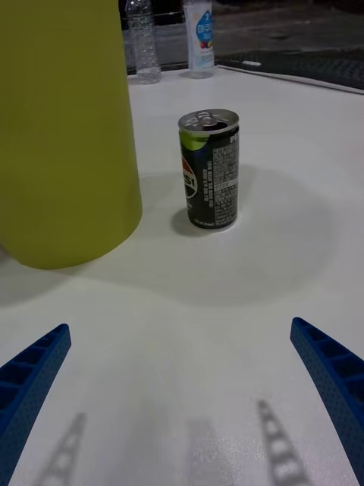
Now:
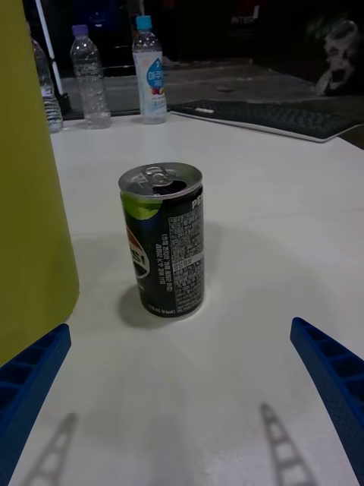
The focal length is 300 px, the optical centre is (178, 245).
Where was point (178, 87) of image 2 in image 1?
[227, 36]
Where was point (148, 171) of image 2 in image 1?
[199, 116]
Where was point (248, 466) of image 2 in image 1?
[257, 312]
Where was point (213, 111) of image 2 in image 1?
[260, 63]
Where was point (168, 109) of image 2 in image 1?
[216, 63]
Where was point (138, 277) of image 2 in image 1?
[188, 197]
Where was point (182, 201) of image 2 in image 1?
[223, 136]
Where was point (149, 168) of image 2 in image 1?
[200, 113]
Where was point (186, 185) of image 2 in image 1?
[226, 125]
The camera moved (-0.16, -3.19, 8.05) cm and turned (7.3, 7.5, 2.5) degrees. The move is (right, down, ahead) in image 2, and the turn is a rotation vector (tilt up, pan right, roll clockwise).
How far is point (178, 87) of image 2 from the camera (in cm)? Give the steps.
In image 1: (227, 36)
Lens distortion: too large to triangulate
Depth ≈ 508.4 cm
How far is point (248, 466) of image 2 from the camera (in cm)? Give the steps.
In image 1: (257, 312)
Lens distortion: too large to triangulate
Depth ≈ 14.7 cm
